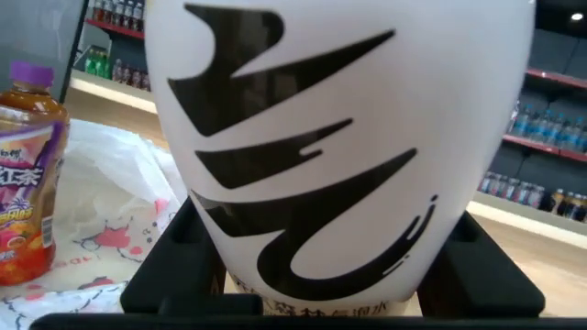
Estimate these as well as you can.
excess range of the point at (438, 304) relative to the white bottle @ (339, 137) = 28 mm
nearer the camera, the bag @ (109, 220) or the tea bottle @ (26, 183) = the tea bottle
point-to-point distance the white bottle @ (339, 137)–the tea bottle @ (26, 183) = 352 mm
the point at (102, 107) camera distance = 634 mm
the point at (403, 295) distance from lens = 80 mm
